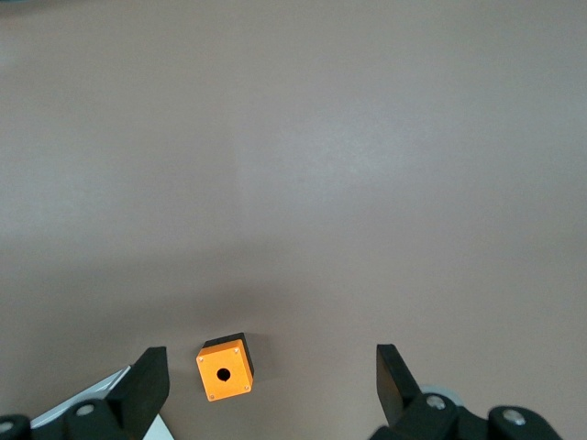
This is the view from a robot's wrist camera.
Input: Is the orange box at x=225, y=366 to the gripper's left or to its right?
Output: left
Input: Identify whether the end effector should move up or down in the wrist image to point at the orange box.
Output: down
